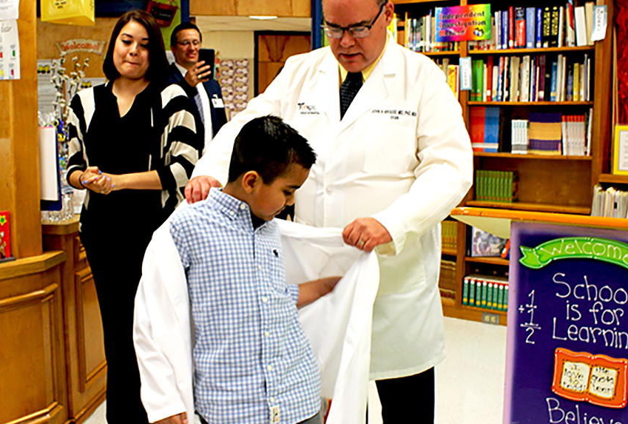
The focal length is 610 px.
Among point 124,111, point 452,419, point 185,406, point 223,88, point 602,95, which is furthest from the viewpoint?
point 223,88

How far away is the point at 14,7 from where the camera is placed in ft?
7.40

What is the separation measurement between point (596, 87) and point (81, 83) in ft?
11.2

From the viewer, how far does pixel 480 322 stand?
4.18 meters

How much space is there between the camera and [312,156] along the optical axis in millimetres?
1404

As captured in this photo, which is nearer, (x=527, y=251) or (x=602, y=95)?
(x=527, y=251)

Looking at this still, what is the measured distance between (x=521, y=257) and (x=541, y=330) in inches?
8.5

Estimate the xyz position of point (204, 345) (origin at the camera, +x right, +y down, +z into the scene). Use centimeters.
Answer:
(-24, 30, 138)

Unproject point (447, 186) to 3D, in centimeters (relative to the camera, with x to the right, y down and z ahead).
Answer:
(34, -6, 154)

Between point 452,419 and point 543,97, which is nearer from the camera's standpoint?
point 452,419

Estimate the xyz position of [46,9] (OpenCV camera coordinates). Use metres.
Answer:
(-1.21, -0.92, 2.80)

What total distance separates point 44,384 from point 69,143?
947 millimetres

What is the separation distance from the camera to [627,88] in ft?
12.2

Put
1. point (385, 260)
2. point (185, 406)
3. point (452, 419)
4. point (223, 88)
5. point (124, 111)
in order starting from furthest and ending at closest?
point (223, 88) → point (452, 419) → point (124, 111) → point (385, 260) → point (185, 406)

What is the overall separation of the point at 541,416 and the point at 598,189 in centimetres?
236

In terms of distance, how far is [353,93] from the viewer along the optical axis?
5.75 ft

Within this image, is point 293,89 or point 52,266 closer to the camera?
point 293,89

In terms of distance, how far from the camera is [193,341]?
142 centimetres

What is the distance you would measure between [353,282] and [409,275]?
0.94ft

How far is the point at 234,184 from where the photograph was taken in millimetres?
1412

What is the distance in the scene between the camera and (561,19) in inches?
149

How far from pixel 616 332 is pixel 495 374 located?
170 centimetres

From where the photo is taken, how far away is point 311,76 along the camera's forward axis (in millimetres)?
1812
